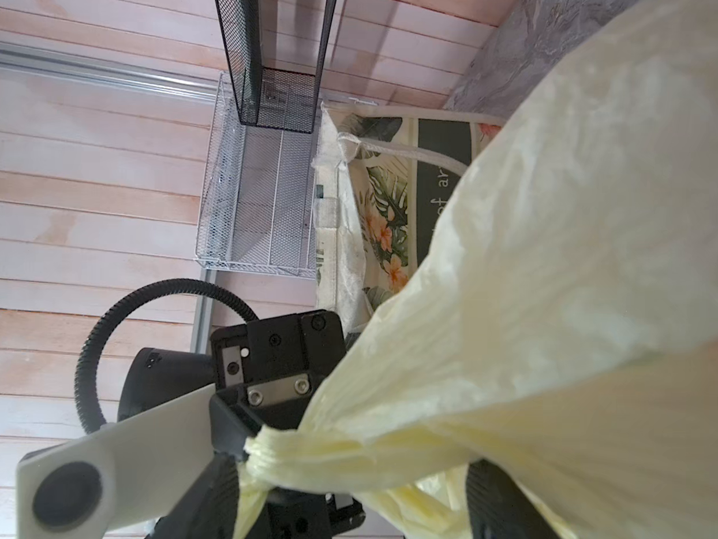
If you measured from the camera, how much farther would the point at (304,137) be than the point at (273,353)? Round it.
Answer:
51 cm
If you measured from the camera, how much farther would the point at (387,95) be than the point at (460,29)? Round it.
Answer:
18 cm
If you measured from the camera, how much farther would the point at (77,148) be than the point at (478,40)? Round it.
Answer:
12 cm
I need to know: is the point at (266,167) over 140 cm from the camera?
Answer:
No
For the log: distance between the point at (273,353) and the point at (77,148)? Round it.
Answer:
80 cm
